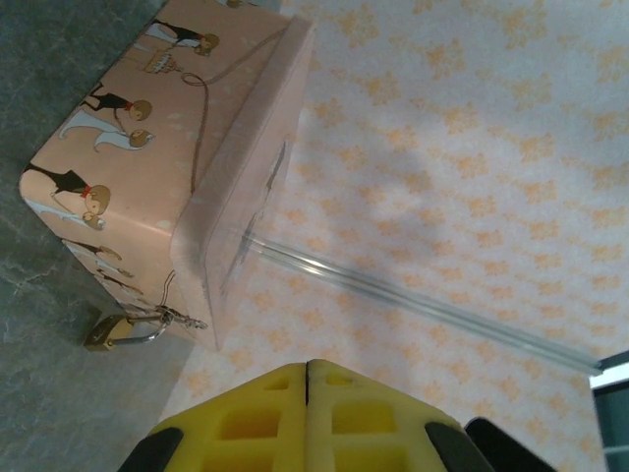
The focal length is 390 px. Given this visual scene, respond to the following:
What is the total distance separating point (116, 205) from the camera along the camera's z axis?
163mm

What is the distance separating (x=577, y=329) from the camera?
89.2 centimetres

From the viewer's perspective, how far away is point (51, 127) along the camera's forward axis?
0.17m

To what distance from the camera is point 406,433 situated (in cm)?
6.2

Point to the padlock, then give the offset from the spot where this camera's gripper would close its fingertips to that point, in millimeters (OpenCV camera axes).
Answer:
(111,332), offset (-142, 33, 179)

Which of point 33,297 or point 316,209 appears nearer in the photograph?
point 33,297

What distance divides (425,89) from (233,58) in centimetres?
41.3

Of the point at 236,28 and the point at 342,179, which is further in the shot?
the point at 342,179

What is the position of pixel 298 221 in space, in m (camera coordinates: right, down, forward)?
(-0.025, -0.034, 0.860)

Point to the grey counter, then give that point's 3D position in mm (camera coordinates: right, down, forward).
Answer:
(59, 403), at (-180, 120, 275)

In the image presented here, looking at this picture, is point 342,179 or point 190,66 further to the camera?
point 342,179

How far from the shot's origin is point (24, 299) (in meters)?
0.20

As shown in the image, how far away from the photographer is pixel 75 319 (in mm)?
254

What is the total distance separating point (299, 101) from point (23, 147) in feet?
0.57

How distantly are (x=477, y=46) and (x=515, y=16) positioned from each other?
0.165ft

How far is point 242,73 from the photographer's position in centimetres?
20.6

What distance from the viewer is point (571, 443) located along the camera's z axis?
2.800ft

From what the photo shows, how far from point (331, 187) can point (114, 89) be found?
580 millimetres

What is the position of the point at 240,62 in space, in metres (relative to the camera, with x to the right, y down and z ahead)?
(-0.038, -0.095, 0.210)

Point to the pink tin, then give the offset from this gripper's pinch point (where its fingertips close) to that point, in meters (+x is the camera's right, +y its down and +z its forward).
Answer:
(127, 167), offset (-0.082, -0.065, 0.077)
